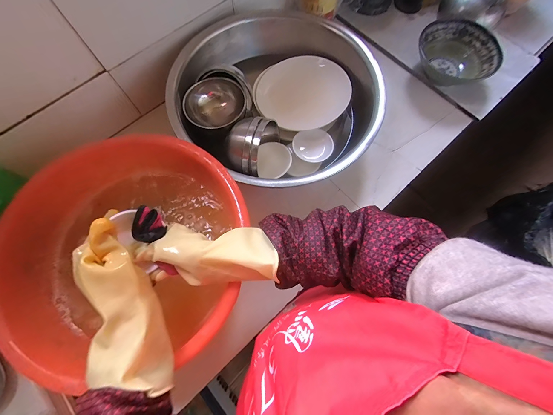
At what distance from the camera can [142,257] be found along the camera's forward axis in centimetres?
35.9

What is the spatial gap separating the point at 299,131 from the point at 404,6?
54.2 cm

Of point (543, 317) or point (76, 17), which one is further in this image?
point (76, 17)

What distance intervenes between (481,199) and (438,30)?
0.823 metres

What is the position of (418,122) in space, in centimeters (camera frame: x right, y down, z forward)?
(36.5, -21.7, 64.8)

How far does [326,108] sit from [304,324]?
472 mm

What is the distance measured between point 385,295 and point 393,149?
471mm

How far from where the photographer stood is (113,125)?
0.629 m

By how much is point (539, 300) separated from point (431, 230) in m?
0.133

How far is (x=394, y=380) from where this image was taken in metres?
0.177

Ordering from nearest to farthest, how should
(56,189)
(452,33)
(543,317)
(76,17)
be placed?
(543,317) < (56,189) < (76,17) < (452,33)

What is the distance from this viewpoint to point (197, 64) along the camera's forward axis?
589mm

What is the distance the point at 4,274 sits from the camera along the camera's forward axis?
0.421 meters

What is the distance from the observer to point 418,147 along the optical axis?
2.035ft

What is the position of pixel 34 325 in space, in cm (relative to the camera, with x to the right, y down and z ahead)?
(-39.5, 19.2, 41.2)

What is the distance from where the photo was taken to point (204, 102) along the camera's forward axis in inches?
22.12

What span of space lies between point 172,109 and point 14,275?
0.406m

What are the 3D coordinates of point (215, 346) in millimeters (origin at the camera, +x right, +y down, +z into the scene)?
(-124, 280, 510)

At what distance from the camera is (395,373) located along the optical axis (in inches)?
7.17

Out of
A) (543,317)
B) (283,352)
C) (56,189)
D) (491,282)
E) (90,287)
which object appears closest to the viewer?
(543,317)

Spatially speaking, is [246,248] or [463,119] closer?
[246,248]

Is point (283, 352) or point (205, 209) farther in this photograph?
point (205, 209)

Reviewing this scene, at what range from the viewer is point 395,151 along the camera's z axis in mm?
630
